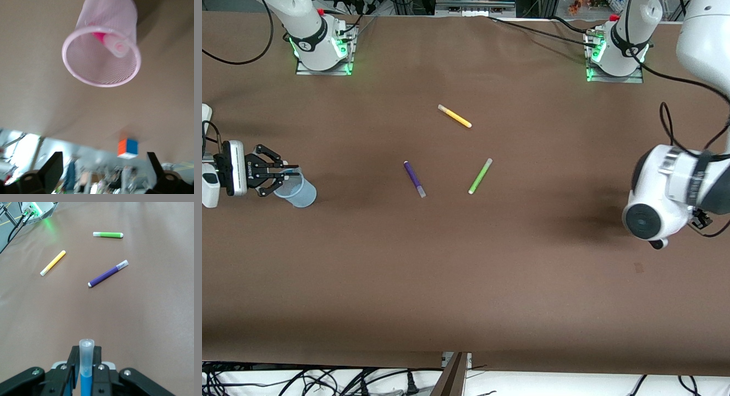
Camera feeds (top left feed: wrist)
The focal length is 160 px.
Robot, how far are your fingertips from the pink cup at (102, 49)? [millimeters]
153mm
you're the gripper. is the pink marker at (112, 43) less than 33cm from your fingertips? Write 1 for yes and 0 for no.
1
